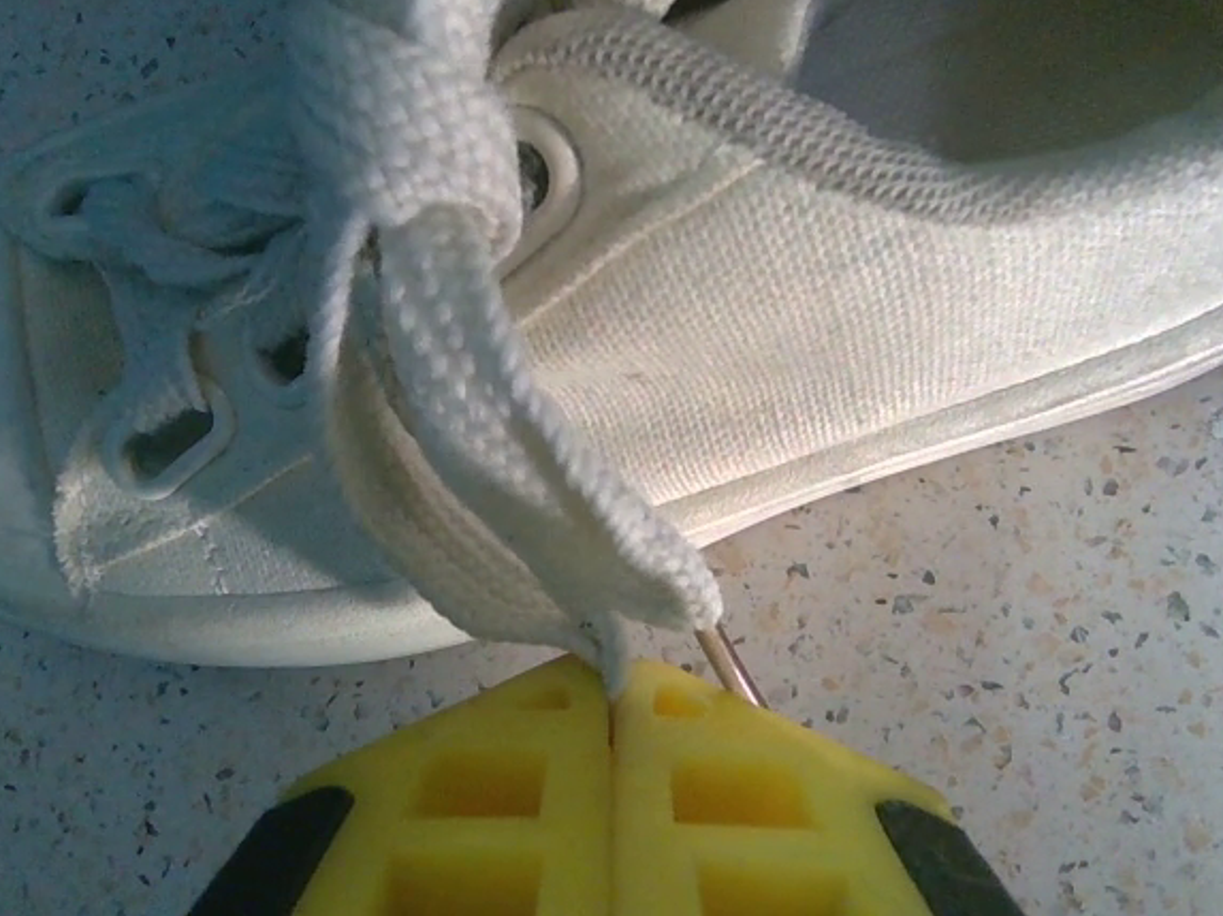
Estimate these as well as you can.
If the photo is cropped starting at the upper edge, would the white sneaker be removed before the eyelet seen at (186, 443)?
Yes.
To find the knot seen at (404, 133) in the image after spotting the eyelet, should I look left or right?
Right.
If the eyelet is tapped gently on its right side as the camera sees it, so it shifts a bit, are the white sneaker and the eyelet further apart or closer together afterwards?
Further apart.
If a person looks straight into the lens, is the white sneaker on their left side relative to the knot?
Yes.
